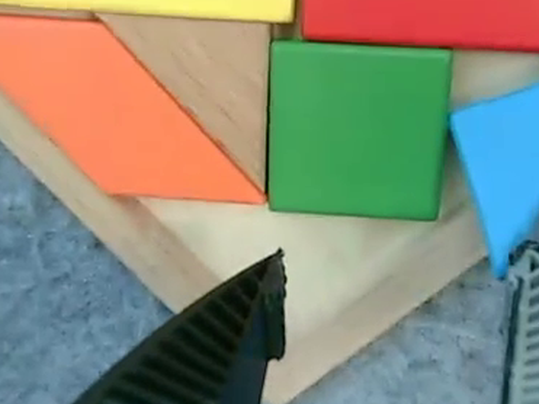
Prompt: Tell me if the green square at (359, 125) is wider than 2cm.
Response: Yes

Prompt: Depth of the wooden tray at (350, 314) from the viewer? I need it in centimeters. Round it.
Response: 15cm

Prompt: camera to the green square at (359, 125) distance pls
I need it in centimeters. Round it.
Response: 13cm

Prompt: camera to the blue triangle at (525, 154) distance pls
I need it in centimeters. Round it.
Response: 12cm

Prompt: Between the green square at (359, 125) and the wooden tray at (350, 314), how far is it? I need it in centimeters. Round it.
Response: 4cm

